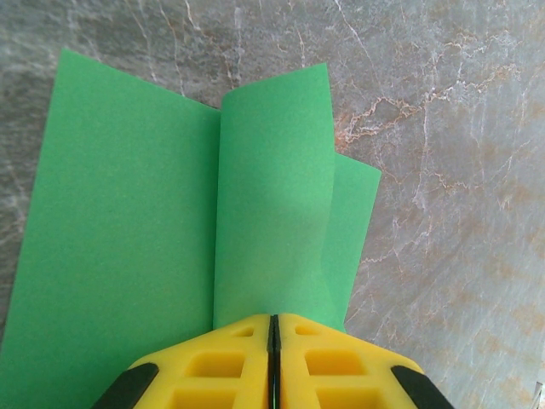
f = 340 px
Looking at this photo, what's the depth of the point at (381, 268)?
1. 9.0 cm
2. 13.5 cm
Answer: 2
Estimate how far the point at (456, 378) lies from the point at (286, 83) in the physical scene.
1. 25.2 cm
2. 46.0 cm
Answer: 1
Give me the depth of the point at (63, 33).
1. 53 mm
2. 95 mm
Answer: 1
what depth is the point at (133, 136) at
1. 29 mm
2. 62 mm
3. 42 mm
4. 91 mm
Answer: 2
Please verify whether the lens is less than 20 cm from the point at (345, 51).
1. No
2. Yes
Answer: 2
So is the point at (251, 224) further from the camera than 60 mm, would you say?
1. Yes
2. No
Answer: 1
